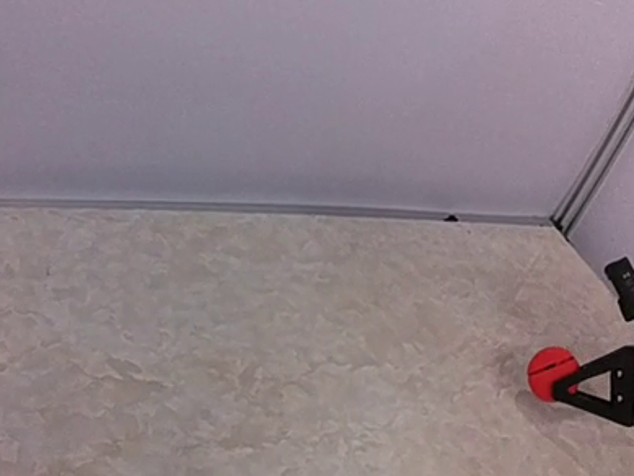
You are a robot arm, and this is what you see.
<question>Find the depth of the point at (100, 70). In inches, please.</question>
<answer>About 19.6 inches.</answer>
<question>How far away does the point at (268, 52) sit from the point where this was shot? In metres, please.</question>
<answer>Roughly 0.551 metres from the viewpoint.</answer>
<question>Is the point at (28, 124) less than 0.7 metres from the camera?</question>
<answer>Yes</answer>
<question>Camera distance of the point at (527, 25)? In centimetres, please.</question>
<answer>Roughly 63.3 centimetres from the viewpoint.</answer>
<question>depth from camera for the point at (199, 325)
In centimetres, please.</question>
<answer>It's roughly 47.6 centimetres from the lens.</answer>
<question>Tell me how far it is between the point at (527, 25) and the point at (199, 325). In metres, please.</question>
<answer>Around 0.508 metres, point to point.</answer>
